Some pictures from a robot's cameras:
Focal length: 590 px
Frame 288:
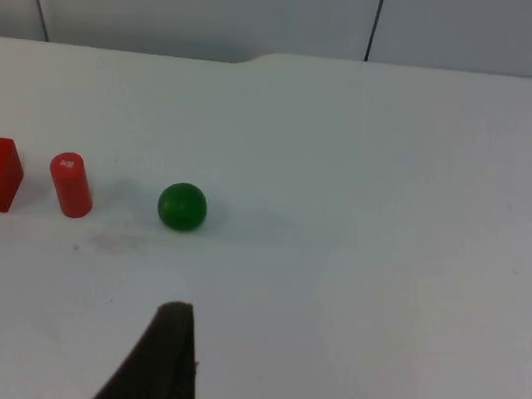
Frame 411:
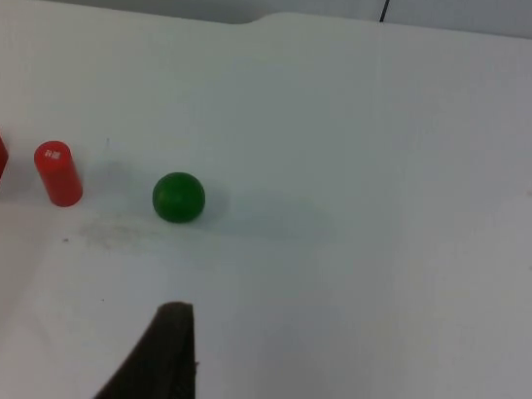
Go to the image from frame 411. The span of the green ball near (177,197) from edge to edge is 44 millimeters.
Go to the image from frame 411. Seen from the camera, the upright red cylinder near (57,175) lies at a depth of 477 millimeters.
